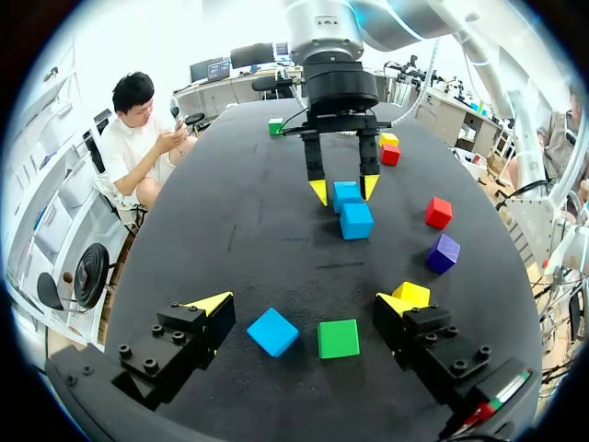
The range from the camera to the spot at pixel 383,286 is 18.5 cm.
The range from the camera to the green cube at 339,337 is 13.1 cm.
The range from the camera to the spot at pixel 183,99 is 217.7 cm.
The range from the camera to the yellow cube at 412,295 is 14.7 cm.
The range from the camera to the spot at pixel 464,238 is 21.8 cm.
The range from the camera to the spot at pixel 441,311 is 6.4 cm.
